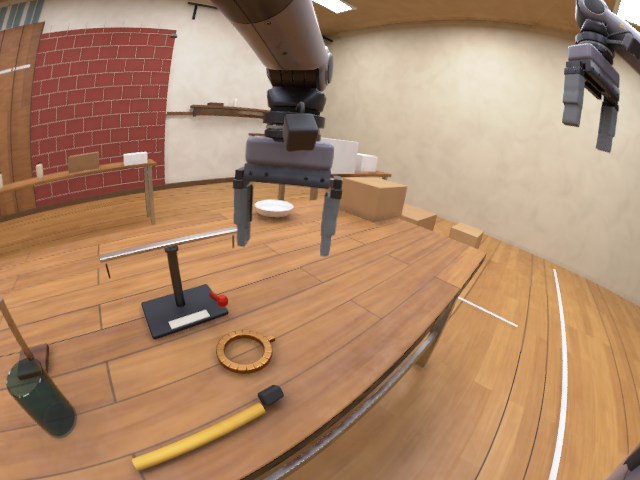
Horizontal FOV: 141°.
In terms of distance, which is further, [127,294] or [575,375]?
[575,375]

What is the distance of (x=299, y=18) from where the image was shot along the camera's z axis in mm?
133

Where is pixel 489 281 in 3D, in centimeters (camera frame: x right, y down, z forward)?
(184.6, 45.2, 239.1)

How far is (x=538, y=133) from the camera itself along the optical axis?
2.953m

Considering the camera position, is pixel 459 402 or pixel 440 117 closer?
pixel 459 402

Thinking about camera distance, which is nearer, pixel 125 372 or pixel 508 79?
pixel 125 372

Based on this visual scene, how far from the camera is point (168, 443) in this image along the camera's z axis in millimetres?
241

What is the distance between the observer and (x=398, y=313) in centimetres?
60.9

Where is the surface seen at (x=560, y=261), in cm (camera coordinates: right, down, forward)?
(407.2, 36.4, 305.4)

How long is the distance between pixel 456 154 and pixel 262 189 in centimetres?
379.5

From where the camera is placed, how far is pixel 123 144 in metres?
3.514

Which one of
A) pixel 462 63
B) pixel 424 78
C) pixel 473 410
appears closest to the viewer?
pixel 473 410

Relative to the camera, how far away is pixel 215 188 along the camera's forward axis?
4758 millimetres

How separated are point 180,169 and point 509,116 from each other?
6197 millimetres

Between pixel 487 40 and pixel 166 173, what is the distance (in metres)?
6.616

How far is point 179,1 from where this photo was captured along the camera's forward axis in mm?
2931

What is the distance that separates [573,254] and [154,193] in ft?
24.557

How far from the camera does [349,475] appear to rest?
2.377ft

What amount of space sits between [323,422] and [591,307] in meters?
3.802

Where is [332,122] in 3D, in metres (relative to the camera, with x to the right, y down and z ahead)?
(0.315, -2.964, 6.097)

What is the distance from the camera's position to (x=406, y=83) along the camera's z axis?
176.03 inches

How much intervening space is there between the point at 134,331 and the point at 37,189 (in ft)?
16.643

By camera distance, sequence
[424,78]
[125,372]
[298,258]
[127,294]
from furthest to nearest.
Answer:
[424,78] > [298,258] > [127,294] > [125,372]
